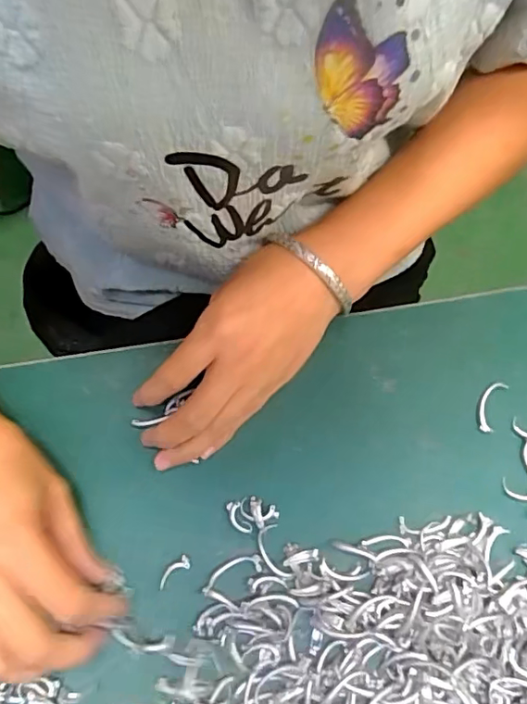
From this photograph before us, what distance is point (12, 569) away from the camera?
236 millimetres

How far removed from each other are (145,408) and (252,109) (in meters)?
0.178

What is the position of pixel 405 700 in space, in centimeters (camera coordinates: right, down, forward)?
(6.8, 16.8, 26.3)

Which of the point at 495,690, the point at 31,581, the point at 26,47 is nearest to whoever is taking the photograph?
the point at 26,47

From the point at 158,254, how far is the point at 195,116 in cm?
12.1

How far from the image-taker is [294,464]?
0.997 ft

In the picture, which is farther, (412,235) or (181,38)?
(412,235)

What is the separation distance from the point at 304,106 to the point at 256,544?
218 millimetres

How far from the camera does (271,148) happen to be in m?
0.224

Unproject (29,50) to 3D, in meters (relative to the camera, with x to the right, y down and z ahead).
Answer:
(-0.082, -0.106, 0.188)

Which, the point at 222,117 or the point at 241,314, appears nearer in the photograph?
the point at 222,117

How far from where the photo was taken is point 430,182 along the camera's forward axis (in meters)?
0.304

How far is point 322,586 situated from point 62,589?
0.427 feet

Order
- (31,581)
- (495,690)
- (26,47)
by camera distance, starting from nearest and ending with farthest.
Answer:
1. (26,47)
2. (31,581)
3. (495,690)

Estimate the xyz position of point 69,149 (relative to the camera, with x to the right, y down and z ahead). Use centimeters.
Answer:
(-8.0, -8.3, 21.9)

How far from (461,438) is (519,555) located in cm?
6.7

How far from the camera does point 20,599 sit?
0.785ft

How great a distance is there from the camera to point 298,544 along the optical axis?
29.4cm

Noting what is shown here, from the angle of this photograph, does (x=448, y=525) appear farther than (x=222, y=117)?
Yes

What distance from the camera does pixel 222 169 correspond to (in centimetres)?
23.4

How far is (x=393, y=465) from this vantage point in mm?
307

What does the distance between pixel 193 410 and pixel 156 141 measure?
13.0cm

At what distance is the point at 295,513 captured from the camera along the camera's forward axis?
0.297 m
